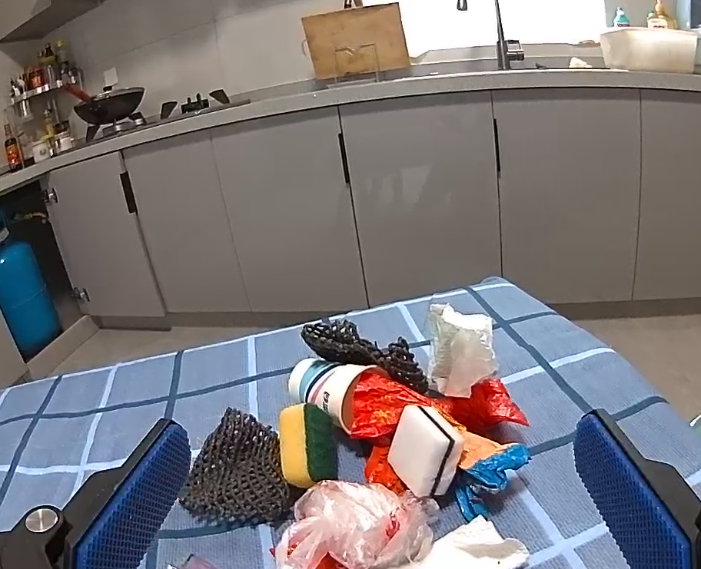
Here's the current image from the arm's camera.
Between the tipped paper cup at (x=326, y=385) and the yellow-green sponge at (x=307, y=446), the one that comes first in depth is the yellow-green sponge.
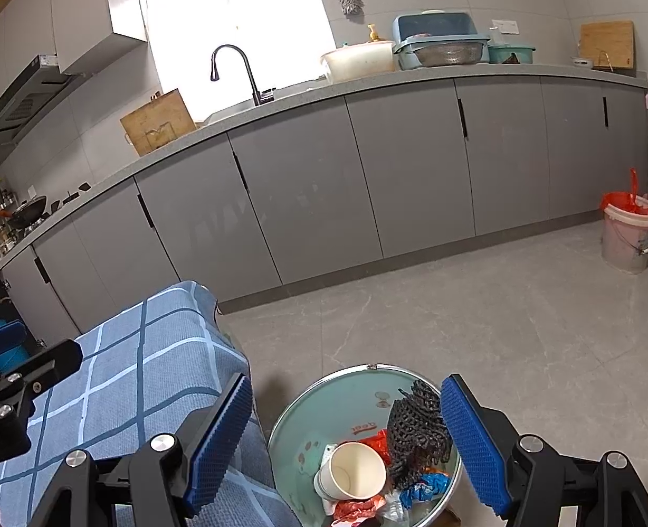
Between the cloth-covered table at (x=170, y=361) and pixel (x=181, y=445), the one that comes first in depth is pixel (x=181, y=445).
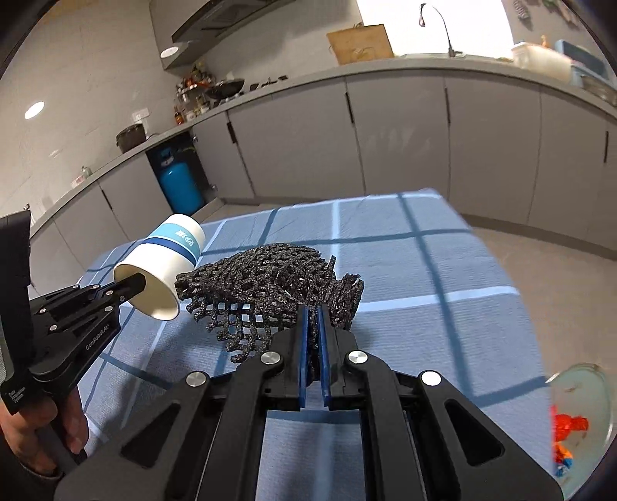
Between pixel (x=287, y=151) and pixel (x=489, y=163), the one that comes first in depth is pixel (x=489, y=163).
